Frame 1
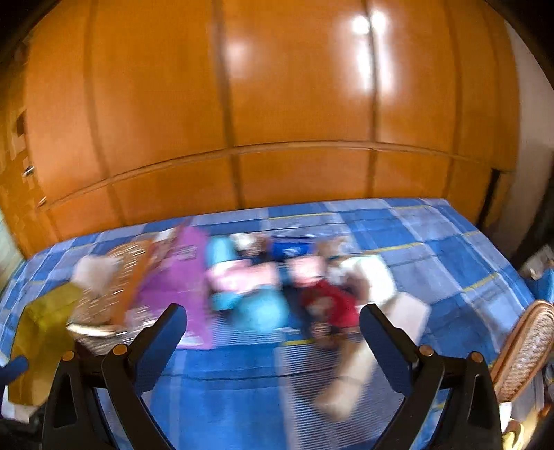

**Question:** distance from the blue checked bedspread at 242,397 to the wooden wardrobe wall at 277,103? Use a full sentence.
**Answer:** The distance from the blue checked bedspread at 242,397 to the wooden wardrobe wall at 277,103 is 21.9 inches.

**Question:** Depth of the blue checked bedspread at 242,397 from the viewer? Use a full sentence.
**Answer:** Looking through the camera, the blue checked bedspread at 242,397 is about 7.7 inches away.

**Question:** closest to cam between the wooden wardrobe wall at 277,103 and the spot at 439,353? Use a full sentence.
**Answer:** Measured from the camera, the closer of the wooden wardrobe wall at 277,103 and the spot at 439,353 is the spot at 439,353.

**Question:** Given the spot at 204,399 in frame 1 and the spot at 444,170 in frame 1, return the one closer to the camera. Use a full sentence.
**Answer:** Between the spot at 204,399 in frame 1 and the spot at 444,170 in frame 1, the one more in the foreground is the spot at 204,399 in frame 1.

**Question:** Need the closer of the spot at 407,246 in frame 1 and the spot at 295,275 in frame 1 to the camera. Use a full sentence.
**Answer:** Of the spot at 407,246 in frame 1 and the spot at 295,275 in frame 1, nearest the camera position is the spot at 295,275 in frame 1.

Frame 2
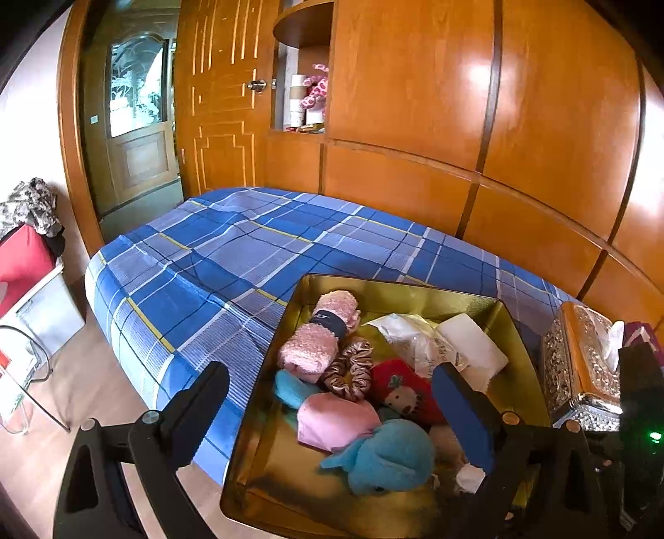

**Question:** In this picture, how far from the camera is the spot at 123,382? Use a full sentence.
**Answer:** From the lens, the spot at 123,382 is about 29.2 inches away.

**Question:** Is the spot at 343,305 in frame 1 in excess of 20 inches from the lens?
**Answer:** no

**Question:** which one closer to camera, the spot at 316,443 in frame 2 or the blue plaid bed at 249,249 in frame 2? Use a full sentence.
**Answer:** Comparing the spot at 316,443 in frame 2 and the blue plaid bed at 249,249 in frame 2, the smaller distance from the camera belongs to the spot at 316,443 in frame 2.

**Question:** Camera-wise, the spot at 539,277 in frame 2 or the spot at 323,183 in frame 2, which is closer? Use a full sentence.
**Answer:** Looking at the spot at 539,277 in frame 2 and the spot at 323,183 in frame 2, what sits nearer the lens is the spot at 539,277 in frame 2.

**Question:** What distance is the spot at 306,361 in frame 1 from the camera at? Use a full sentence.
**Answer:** The spot at 306,361 in frame 1 appears at a camera distance of 9.0 inches.

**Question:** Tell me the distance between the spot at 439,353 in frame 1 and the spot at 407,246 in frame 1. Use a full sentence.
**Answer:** The Euclidean distance from the spot at 439,353 in frame 1 to the spot at 407,246 in frame 1 measures 9.7 inches.

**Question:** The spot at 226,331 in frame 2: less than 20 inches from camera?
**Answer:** yes

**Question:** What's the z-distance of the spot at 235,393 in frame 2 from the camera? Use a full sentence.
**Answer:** The spot at 235,393 in frame 2 appears at a camera distance of 9.3 inches.

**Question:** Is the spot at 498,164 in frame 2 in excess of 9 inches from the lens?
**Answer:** yes

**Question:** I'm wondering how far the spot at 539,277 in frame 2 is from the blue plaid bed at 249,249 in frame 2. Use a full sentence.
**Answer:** The straight-line distance between the blue plaid bed at 249,249 in frame 2 and the spot at 539,277 in frame 2 is 25.1 inches.

